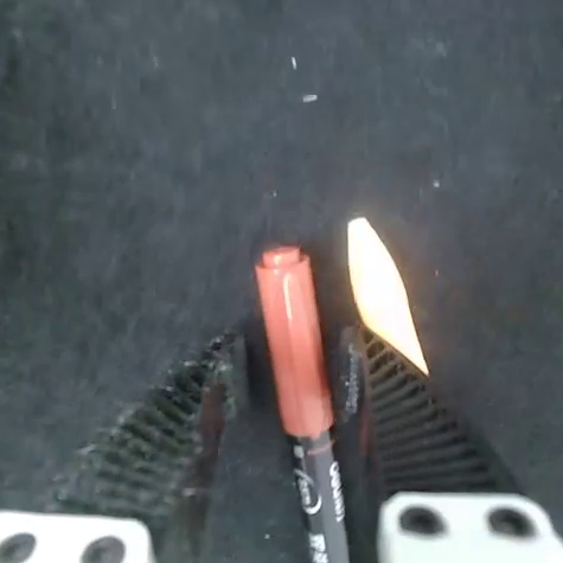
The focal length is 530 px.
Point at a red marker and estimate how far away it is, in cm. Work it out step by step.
Position in the image: (283, 272)
Edges: (279, 413), (331, 405)
Span in the image = √((331 − 279)² + (413 − 405)²) = 53 px
Physical span ≈ 1.2 cm
Distance = focal length × physical span / span in the image = 530 × 1.2 / 53 = 12.0 cm
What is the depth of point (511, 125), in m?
0.117
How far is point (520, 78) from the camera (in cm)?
11.6
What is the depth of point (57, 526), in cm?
7.6
